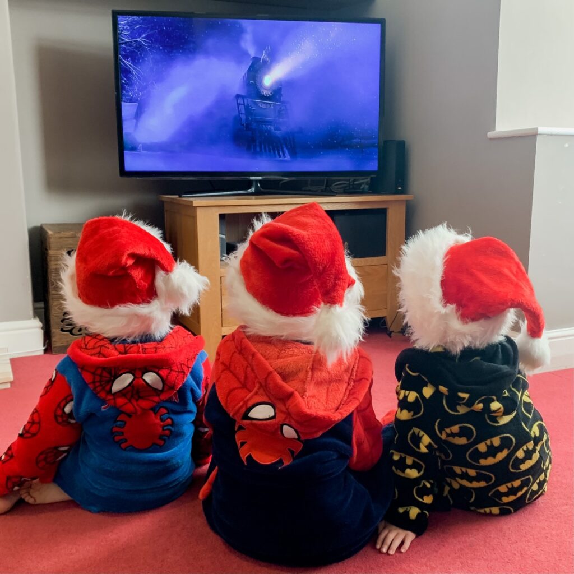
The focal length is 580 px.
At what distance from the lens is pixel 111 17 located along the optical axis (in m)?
2.57

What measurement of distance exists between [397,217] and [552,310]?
75 cm

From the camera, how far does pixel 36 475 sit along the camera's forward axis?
1.18 m

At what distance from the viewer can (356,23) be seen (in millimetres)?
2488

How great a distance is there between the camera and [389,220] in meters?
2.53

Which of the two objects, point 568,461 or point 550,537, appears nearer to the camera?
point 550,537

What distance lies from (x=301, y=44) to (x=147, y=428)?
6.17 ft

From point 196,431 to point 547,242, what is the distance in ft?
4.60

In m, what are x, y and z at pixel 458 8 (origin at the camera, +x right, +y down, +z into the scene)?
(0.66, -1.07, 2.24)

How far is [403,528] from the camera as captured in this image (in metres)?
1.12

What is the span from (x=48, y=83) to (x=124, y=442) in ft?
6.60

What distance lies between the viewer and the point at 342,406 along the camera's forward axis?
39.3 inches

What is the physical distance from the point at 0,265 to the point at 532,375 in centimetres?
199

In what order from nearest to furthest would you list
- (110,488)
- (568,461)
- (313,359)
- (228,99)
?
1. (313,359)
2. (110,488)
3. (568,461)
4. (228,99)

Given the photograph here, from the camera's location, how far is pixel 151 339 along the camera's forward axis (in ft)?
3.84

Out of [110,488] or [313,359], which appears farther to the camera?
[110,488]

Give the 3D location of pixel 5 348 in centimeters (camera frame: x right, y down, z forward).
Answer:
(-102, 22, 212)

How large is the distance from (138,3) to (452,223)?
174 cm

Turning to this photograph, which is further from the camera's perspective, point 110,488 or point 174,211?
point 174,211

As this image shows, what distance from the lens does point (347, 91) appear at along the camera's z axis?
8.28 ft

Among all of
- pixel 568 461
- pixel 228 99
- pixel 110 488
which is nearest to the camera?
pixel 110 488

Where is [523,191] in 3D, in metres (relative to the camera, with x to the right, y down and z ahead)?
(0.82, -0.33, 2.02)

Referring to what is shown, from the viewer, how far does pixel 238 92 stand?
2447 millimetres
